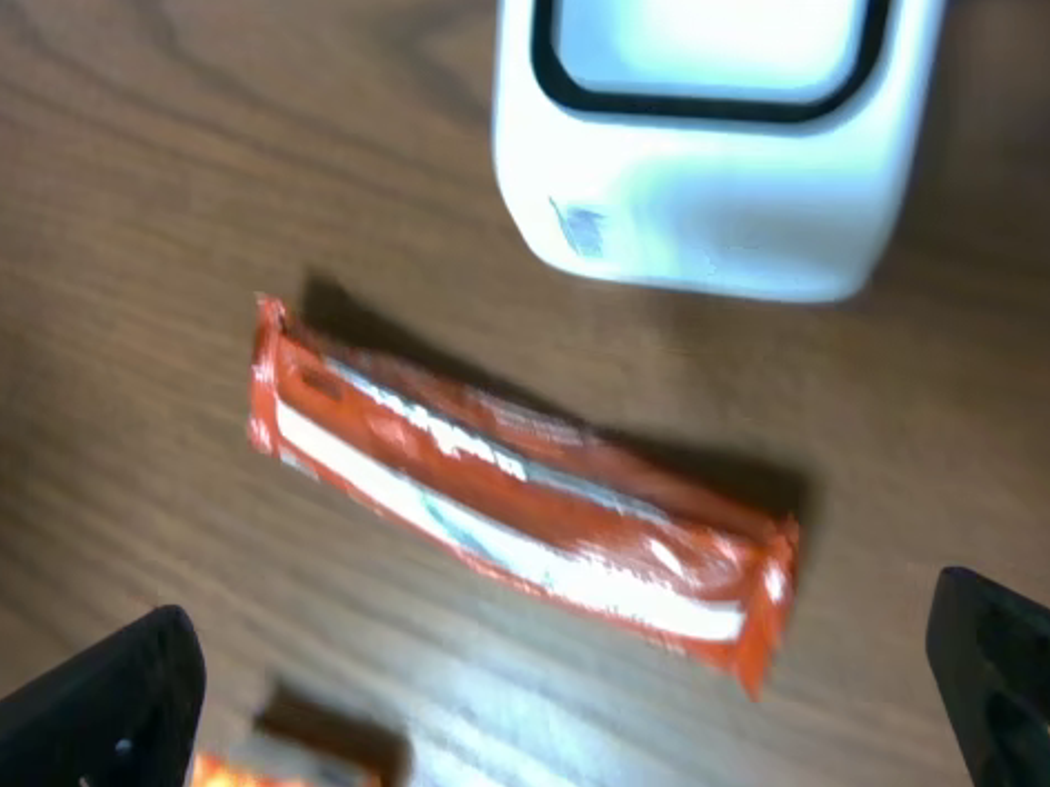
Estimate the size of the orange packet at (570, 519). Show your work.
Physical span ~ 16.2 cm
Opposite edges: (252, 381), (786, 613)
Span in the image = sqrt((786 - 252)**2 + (613 - 381)**2) = 582 px
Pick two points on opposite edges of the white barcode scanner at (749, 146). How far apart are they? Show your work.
Physical span ~ 8.3 cm
Opposite edges: (494, 146), (913, 146)
Span in the image = 913 - 494 = 419 px
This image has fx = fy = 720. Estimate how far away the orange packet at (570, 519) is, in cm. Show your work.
Distance = focal length * physical span / span in the image = 720 * 16.2 / 582 = 20.0 cm
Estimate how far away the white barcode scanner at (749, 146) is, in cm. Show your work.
Distance = focal length * physical span / span in the image = 720 * 8.3 / 419 = 14.3 cm
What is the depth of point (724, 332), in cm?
20.3
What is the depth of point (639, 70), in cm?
14.4
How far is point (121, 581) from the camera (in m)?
0.246
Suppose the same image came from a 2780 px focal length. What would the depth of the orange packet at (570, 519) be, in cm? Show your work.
Distance = focal length * physical span / span in the image = 2780 * 16.2 / 582 = 77.4 cm
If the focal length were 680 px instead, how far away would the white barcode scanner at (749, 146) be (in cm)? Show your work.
Distance = focal length * physical span / span in the image = 680 * 8.3 / 419 = 13.5 cm
